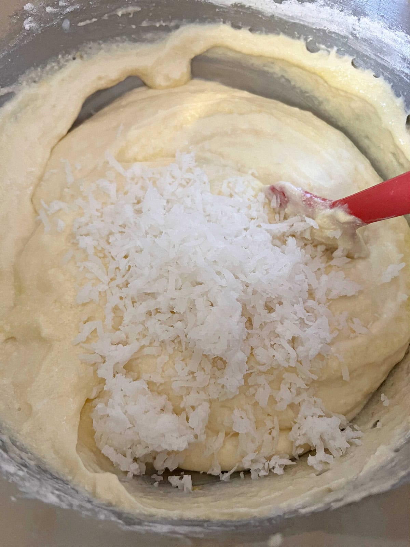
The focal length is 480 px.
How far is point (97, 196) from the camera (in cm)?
23.0
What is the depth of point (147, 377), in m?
0.207
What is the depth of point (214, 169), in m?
0.244
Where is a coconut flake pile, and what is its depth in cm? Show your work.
Pixel: (202, 318)
Endpoints: (109, 154), (275, 471)
Apparent span = sqrt((275 - 109)**2 + (471 - 154)**2) = 358 px
Actual span ~ 15.5 cm
Distance from the camera = focal length * actual span / apparent span = 480 * 15.5 / 358 = 20.8 cm
